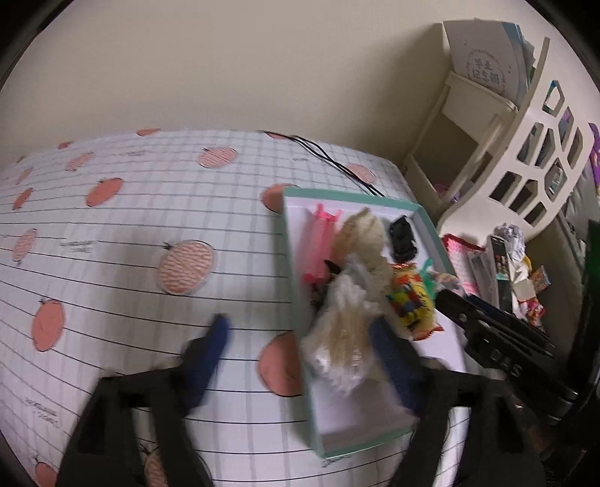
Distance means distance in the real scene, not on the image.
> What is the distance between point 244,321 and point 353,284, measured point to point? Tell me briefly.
Estimated: 4.2 inches.
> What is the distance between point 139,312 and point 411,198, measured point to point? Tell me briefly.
Estimated: 18.8 inches.
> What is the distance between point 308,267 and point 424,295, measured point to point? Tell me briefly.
Estimated: 5.5 inches.
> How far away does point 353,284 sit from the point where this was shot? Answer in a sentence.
That's 6.6 inches.
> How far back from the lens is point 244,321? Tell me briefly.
Somewhere near 8.2 inches.
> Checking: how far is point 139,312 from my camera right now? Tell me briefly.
7.2 inches, roughly.
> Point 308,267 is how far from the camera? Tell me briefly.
About 9.1 inches from the camera.
